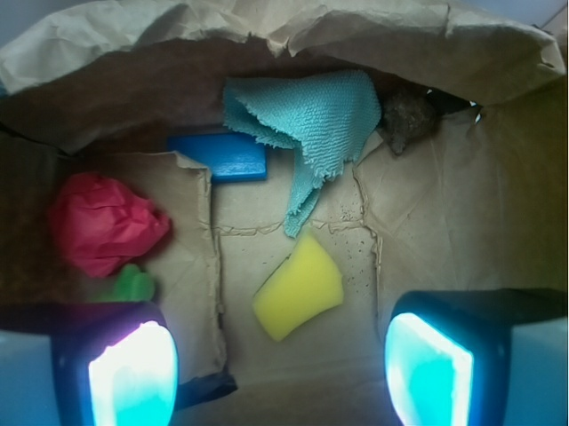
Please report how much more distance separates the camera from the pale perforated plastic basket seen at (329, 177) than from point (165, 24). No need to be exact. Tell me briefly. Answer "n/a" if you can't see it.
n/a
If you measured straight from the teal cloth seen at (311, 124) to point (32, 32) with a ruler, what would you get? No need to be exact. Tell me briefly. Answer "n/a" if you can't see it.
They're about 12 cm apart.
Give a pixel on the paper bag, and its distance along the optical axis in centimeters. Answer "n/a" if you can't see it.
(462, 223), 18 cm
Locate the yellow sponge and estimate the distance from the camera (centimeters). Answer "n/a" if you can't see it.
(298, 287), 16 cm
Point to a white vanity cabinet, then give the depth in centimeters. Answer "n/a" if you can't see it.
n/a
